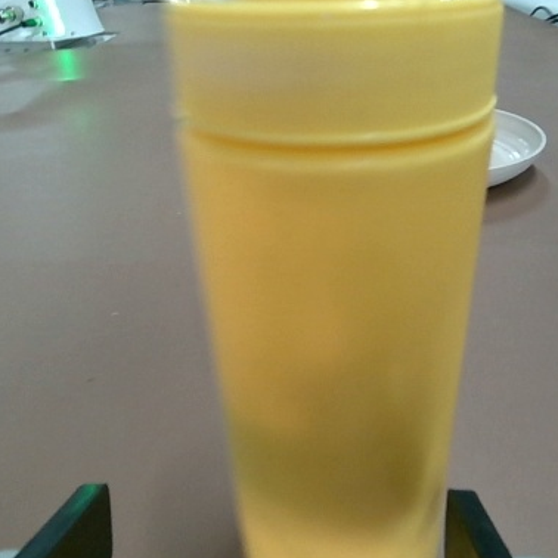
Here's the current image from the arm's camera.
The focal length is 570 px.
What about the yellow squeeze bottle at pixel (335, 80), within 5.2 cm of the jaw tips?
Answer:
No.
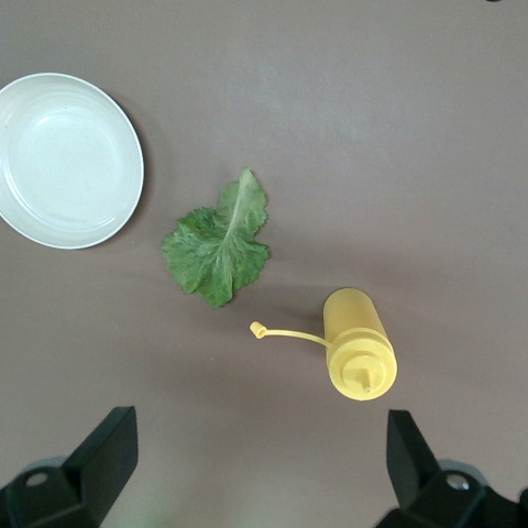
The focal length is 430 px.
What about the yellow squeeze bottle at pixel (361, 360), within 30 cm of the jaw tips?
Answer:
Yes.
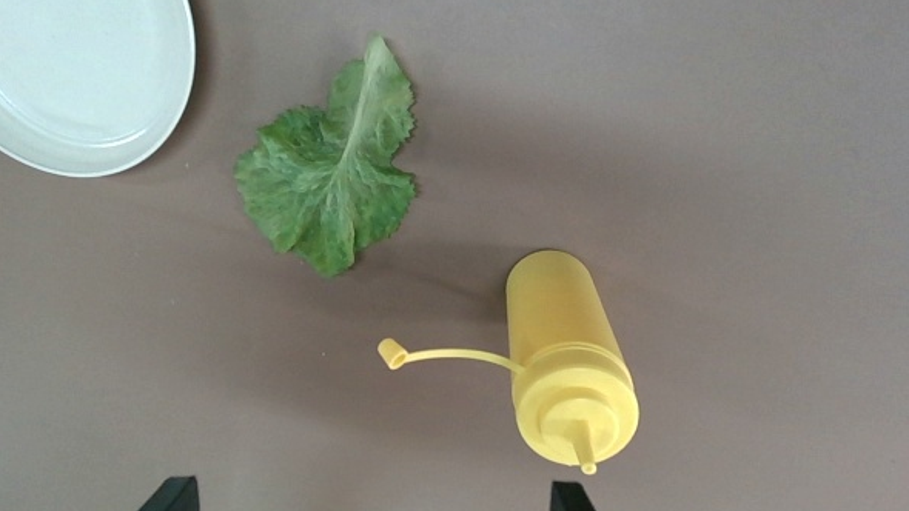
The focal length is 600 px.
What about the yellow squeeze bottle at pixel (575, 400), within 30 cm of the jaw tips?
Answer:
Yes.
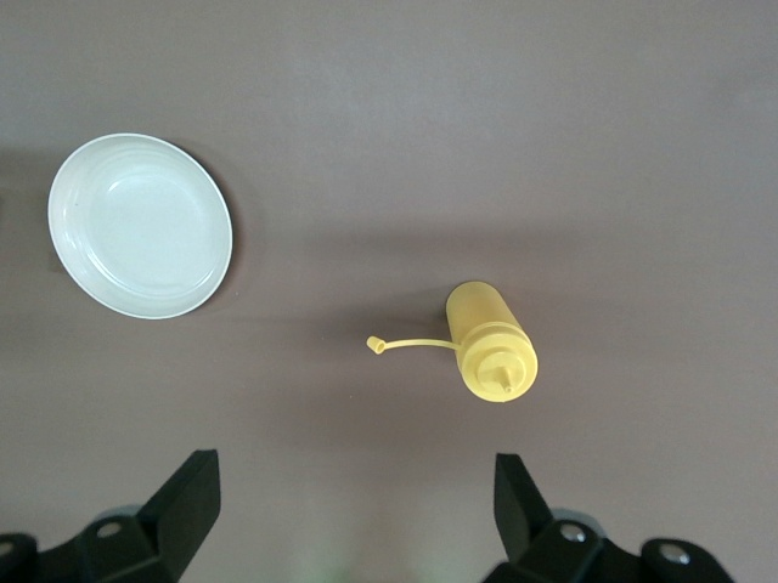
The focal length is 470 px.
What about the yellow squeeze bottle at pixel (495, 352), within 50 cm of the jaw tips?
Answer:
Yes.
